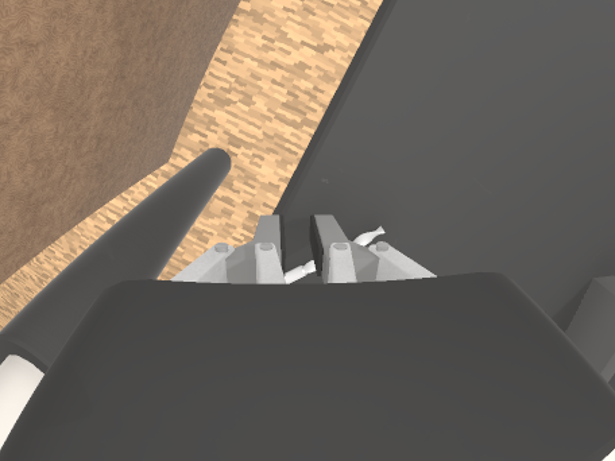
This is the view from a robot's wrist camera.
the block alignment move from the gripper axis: Right by 22.3 cm and down by 7.1 cm
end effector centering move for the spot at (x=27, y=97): Left by 24.1 cm and up by 6.8 cm
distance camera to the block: 13.2 cm
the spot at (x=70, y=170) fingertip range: 37.3 cm
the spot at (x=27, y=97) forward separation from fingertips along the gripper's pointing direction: 12.1 cm
